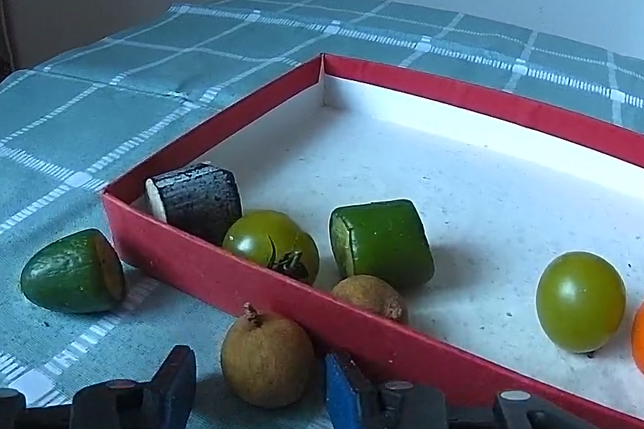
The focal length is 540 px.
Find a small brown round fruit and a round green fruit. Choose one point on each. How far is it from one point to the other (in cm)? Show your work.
Small brown round fruit: at (266, 353), depth ≈ 15.1 cm
Round green fruit: at (581, 295), depth ≈ 15.4 cm
Gap across the image ≈ 10.6 cm
Depth gap = 15.4 - 15.1 = 0.3 cm
Total distance = √(gap across the image² + depth gap²) = √(10.6² + 0.3²) = 10.6 cm
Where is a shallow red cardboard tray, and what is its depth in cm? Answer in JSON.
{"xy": [394, 343], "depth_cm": 14.7}
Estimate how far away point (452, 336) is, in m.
0.179
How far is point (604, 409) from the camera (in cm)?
11.4
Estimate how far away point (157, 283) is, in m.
0.210
